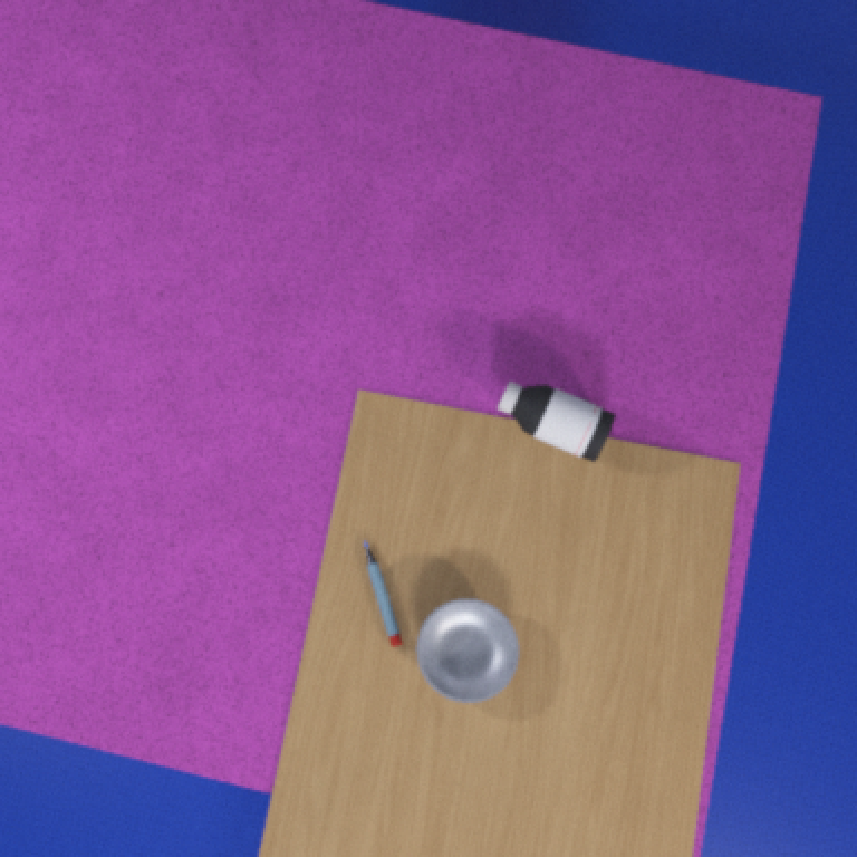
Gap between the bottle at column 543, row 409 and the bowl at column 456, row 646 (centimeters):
17.0
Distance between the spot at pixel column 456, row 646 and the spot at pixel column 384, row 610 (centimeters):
7.7
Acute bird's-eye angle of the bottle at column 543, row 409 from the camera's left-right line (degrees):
24
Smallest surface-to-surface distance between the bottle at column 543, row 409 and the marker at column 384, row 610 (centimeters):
18.6
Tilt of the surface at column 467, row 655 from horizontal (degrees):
0
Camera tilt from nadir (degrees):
14
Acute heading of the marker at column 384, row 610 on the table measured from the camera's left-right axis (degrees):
72
